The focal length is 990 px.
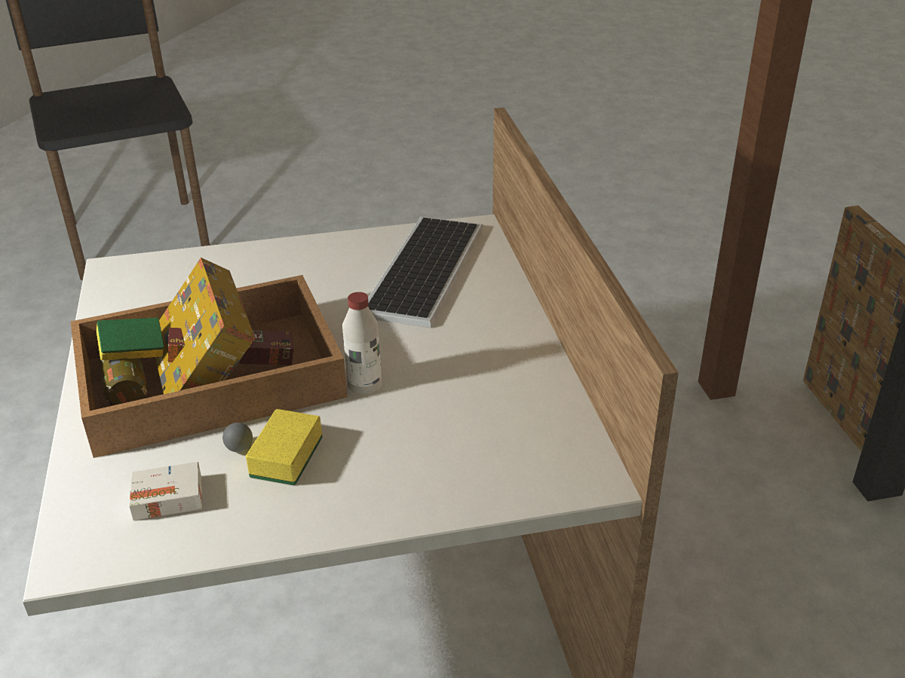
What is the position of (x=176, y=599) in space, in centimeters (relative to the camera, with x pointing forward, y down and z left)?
(202.8, 53.5, 56.6)

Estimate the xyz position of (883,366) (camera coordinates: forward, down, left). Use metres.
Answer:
(2.230, 0.062, -0.973)

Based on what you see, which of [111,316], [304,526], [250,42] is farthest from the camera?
[250,42]

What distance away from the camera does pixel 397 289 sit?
175.7cm

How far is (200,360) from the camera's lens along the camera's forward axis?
1.432m

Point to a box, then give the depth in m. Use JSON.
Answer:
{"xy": [204, 329], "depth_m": 1.458}

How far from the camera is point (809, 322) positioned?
2818 mm

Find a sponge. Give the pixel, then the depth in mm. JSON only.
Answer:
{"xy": [130, 338], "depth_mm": 1513}

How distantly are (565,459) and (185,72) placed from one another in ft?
12.139

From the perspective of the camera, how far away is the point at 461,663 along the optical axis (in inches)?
74.48

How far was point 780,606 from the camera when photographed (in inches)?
78.52

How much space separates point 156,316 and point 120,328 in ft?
0.339

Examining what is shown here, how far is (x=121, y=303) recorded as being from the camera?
1760 mm

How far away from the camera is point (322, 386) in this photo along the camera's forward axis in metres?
1.503

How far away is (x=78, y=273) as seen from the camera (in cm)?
308.9

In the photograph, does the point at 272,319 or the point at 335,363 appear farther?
the point at 272,319

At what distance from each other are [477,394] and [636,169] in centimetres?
232.0

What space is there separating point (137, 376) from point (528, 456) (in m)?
0.599

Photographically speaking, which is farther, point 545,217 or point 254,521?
point 545,217
